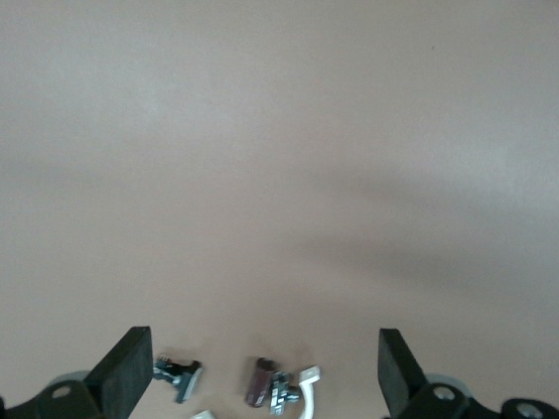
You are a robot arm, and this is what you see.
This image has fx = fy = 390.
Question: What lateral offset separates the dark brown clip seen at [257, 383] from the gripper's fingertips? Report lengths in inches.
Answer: left: 1.3 inches

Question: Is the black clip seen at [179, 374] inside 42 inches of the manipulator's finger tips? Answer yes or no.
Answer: yes

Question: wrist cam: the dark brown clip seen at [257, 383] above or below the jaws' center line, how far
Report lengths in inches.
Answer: down: 8.6 inches

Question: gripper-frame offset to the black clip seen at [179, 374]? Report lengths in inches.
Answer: left: 5.7 inches, then down: 8.1 inches, then forward: 13.9 inches

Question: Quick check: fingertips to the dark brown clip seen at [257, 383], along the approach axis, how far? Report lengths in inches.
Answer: roughly 13.8 inches

